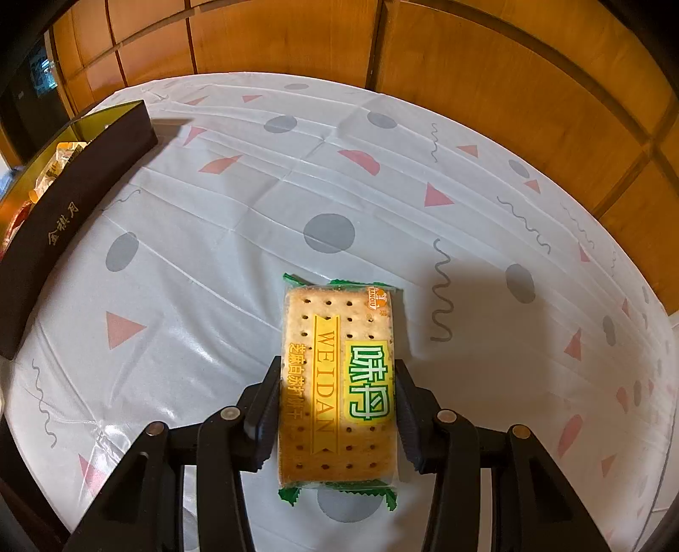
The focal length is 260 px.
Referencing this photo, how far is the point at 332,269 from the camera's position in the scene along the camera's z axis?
0.469 ft

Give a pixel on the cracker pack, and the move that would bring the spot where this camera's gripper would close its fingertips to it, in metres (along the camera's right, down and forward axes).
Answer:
(337, 382), offset (-0.001, -0.002, -0.029)

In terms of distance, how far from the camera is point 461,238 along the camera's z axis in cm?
16.2

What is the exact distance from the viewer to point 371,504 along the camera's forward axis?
9.2cm

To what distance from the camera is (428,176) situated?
0.607 ft

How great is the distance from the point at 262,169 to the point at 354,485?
0.198 m

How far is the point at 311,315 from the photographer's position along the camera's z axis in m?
0.114

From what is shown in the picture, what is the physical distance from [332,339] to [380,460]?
5.5cm

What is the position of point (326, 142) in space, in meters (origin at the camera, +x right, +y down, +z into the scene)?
(-0.009, -0.127, 0.190)

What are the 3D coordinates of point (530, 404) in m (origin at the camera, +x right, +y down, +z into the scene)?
(0.118, 0.066, 0.117)

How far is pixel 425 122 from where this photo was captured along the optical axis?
0.752 feet

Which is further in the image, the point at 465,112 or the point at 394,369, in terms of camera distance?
the point at 465,112

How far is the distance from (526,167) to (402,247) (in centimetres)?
23.8

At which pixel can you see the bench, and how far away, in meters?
(254, 190), 0.161 meters

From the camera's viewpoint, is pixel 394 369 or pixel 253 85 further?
pixel 253 85

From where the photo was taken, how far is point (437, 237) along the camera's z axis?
0.160 meters

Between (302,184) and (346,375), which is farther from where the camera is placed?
(302,184)

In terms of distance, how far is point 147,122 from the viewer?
0.527 feet

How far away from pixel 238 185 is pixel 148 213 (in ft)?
0.236
